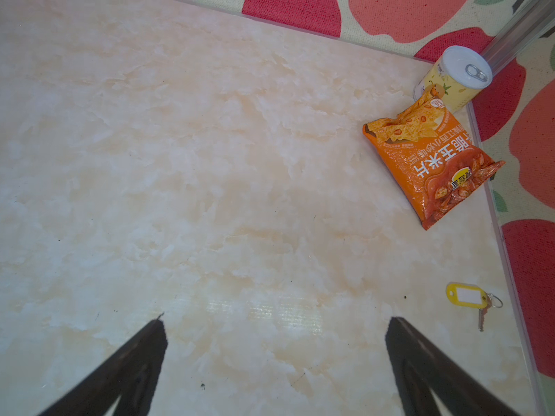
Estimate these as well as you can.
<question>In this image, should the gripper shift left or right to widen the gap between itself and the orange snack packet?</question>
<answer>Left</answer>
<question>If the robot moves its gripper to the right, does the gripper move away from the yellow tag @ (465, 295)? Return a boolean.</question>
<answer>False</answer>
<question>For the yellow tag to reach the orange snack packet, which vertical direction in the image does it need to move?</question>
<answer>Up</answer>
